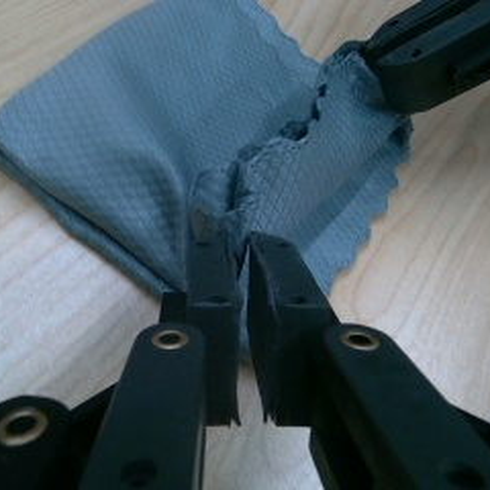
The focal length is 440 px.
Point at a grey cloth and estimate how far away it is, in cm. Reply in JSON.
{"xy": [186, 131], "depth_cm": 14.2}
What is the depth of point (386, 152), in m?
0.166
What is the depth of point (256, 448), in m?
0.111
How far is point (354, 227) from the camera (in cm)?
14.3
